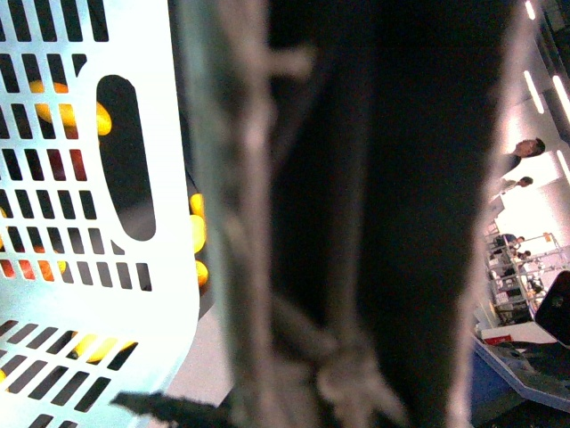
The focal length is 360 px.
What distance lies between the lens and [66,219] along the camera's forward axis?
0.241 m

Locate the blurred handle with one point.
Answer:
(356, 223)
